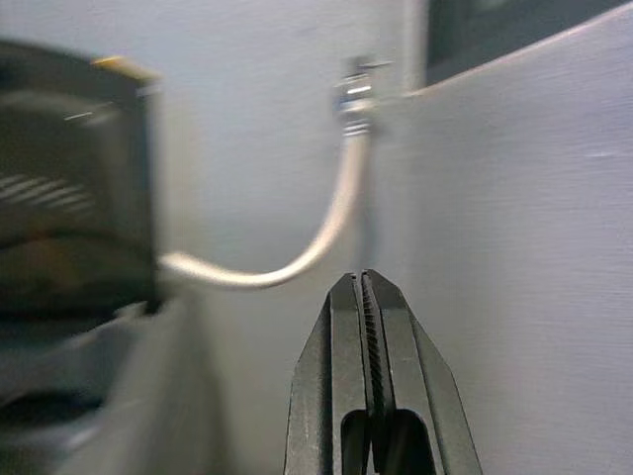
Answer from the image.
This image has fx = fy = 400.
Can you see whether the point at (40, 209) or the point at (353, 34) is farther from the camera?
point at (353, 34)
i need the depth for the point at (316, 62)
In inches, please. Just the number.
23.0
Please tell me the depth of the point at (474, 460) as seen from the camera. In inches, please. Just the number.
2.5
